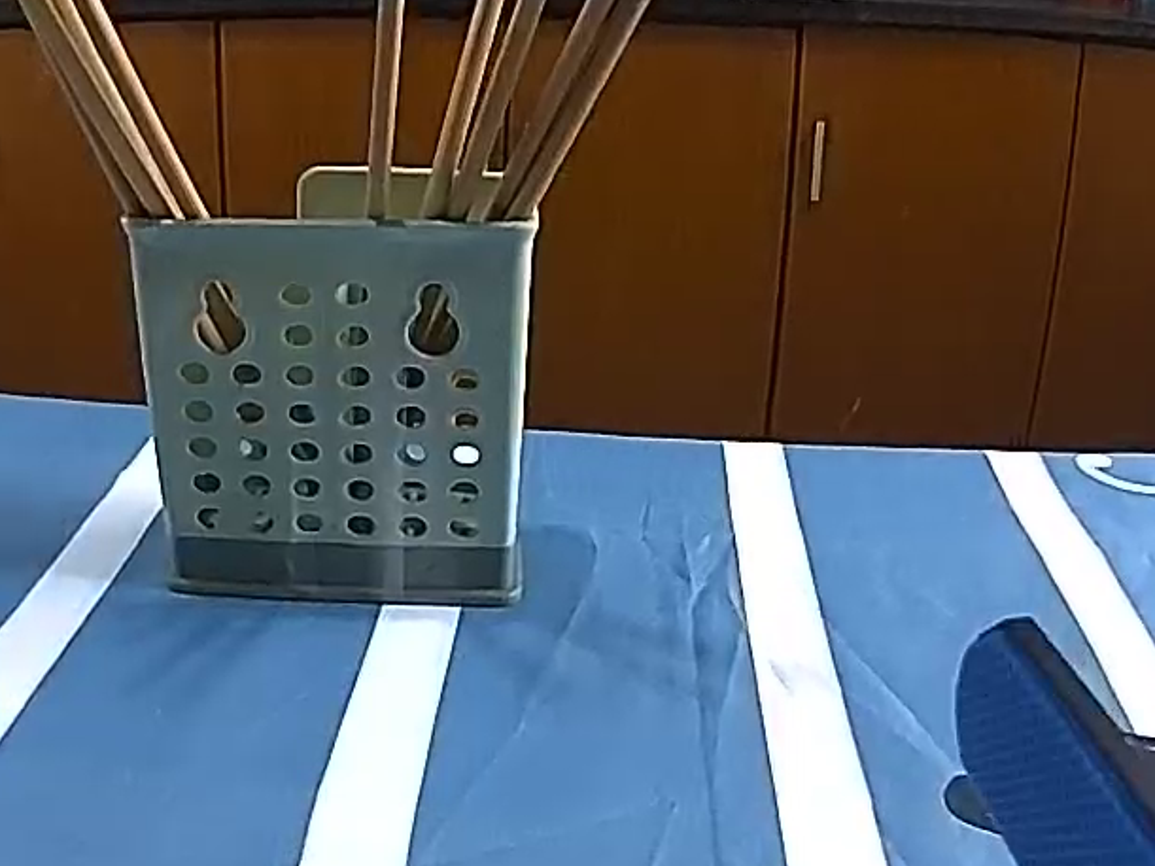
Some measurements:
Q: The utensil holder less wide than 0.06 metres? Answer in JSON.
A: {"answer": false}
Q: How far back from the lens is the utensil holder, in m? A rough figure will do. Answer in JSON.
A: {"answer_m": 0.38}
